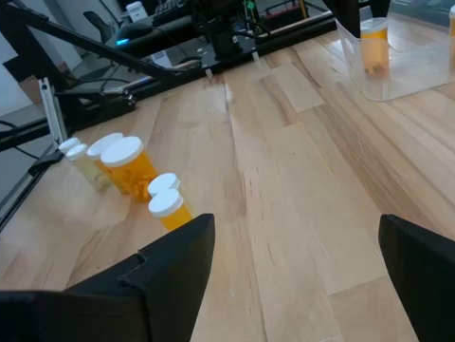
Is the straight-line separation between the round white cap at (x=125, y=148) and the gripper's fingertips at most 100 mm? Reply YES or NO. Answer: NO.
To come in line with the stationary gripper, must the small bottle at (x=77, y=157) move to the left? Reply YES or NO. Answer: NO.
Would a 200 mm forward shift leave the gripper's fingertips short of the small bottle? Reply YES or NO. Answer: YES.
